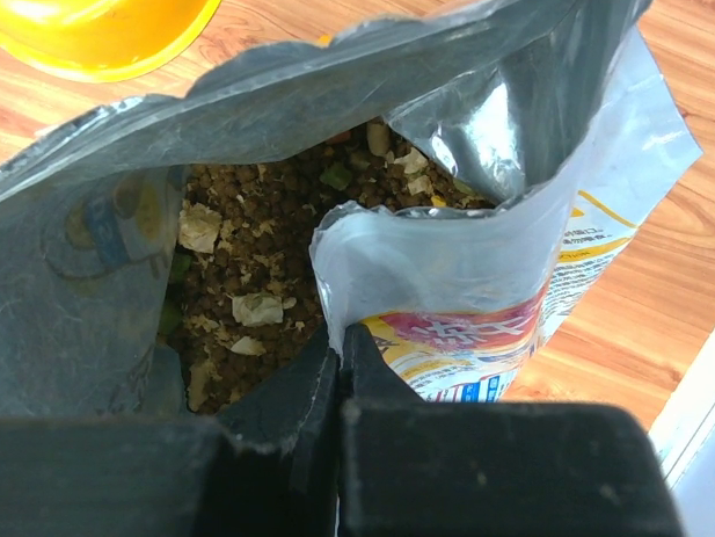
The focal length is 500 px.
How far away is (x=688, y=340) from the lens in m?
0.38

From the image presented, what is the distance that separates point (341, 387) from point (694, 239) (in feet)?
1.18

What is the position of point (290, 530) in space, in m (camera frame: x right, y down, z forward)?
(-0.008, 0.032, 0.061)

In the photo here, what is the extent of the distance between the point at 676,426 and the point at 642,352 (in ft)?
0.33

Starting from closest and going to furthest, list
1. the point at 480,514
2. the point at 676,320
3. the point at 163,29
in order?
the point at 480,514, the point at 163,29, the point at 676,320

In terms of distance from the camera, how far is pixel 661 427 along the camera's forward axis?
40.9cm

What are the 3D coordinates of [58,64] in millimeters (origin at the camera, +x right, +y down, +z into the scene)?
(-202, -138, 337)

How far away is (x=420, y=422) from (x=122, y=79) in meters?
0.38

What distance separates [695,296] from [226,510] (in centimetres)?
41.9

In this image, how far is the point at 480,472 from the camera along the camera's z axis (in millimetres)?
31

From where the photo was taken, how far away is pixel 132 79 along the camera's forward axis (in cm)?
34.3

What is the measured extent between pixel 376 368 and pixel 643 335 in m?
0.35

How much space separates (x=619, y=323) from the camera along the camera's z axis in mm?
375

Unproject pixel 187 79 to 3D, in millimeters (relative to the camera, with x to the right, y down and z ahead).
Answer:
(-117, -129, 341)

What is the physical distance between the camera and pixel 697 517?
0.44m

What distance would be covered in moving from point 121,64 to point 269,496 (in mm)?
355

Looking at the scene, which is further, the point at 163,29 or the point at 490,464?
the point at 163,29

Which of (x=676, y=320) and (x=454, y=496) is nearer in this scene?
(x=454, y=496)

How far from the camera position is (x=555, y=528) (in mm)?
29

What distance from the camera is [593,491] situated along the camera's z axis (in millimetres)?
30

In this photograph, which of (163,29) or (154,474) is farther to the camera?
(163,29)

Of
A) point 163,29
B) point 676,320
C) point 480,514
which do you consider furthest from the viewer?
point 676,320

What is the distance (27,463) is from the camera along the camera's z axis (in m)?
0.03
